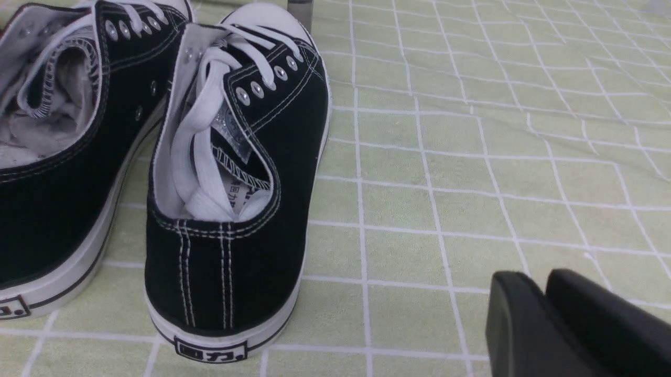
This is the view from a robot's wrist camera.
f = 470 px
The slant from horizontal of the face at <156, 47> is 65 deg.
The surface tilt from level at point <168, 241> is 77 deg.
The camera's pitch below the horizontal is 43 deg.
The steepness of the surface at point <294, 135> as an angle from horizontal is 42 deg.
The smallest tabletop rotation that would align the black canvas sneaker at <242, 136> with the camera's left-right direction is 89 deg.
